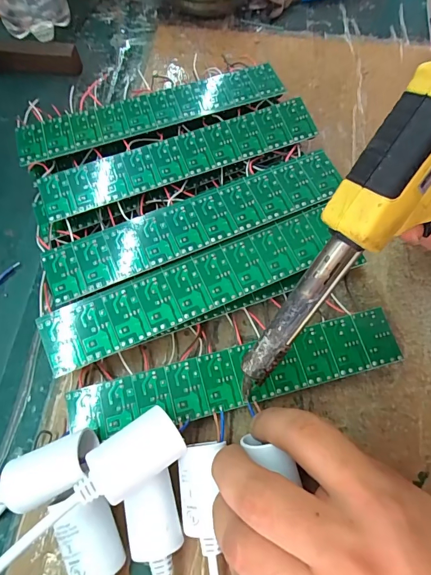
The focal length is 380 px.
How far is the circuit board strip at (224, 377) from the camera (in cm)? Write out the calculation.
Edges: (67, 424), (393, 335)
Real size ≈ 21.2 cm
Apparent size = √((393 - 67)² + (424 - 335)²) = 338 px
Distance from the camera = focal length × real size / apparent size = 380 × 21.2 / 338 = 23.8 cm
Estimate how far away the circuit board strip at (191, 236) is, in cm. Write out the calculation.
Edges: (48, 282), (333, 169)
Real size ≈ 20.3 cm
Apparent size = √((333 - 48)² + (282 - 169)²) = 307 px
Distance from the camera = focal length × real size / apparent size = 380 × 20.3 / 307 = 25.1 cm
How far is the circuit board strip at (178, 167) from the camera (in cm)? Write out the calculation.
Edges: (42, 202), (309, 114)
Real size ≈ 21.4 cm
Apparent size = √((309 - 42)² + (202 - 114)²) = 281 px
Distance from the camera = focal length × real size / apparent size = 380 × 21.4 / 281 = 28.9 cm
